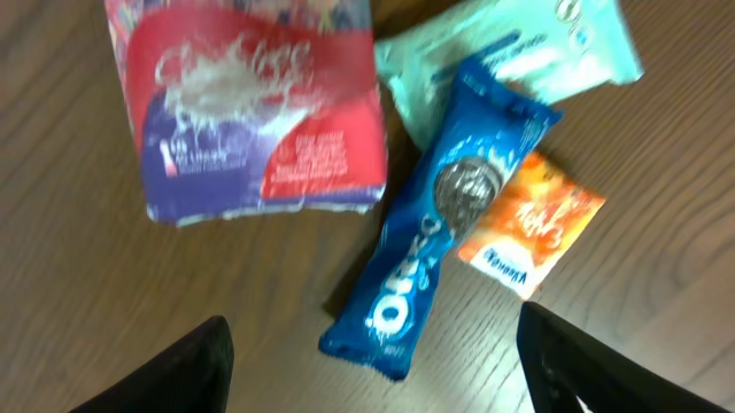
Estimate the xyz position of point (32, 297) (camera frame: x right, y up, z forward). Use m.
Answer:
(-0.244, -0.068, 0.272)

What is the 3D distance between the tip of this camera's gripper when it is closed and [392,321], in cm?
13.0

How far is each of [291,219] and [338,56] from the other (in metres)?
0.113

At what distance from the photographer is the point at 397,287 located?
0.212 m

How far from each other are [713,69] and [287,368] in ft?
1.082

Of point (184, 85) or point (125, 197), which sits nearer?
point (184, 85)

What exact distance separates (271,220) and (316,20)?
128 mm

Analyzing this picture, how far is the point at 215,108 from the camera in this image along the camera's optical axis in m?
0.176

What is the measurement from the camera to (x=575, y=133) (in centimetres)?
22.8

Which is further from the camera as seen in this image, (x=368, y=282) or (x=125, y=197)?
(x=125, y=197)

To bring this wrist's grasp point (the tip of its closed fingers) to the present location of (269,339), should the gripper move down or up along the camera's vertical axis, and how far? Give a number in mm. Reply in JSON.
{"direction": "down", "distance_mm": 60}

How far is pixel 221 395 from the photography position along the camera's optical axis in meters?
0.088

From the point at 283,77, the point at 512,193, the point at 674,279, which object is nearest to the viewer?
the point at 283,77

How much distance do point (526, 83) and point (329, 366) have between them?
0.221 metres

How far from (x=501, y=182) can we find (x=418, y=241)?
5.6cm

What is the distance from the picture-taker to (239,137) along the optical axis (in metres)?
0.178

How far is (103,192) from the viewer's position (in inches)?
10.03

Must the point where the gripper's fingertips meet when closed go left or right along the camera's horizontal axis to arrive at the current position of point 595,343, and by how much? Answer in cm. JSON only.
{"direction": "right", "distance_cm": 4.4}

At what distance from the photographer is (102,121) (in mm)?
247

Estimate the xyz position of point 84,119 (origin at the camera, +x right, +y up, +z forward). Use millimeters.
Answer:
(-188, 57, 248)

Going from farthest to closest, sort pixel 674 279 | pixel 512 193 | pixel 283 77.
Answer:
pixel 674 279 > pixel 512 193 > pixel 283 77

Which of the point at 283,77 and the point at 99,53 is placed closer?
the point at 283,77

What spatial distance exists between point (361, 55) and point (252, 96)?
0.189 ft

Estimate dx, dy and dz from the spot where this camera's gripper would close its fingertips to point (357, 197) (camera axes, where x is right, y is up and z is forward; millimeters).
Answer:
(-3, 38, 97)

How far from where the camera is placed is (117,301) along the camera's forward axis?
10.51 inches

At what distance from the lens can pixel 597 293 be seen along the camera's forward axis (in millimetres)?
241

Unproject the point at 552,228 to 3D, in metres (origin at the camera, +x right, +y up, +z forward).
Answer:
(0.107, -0.014, 0.210)
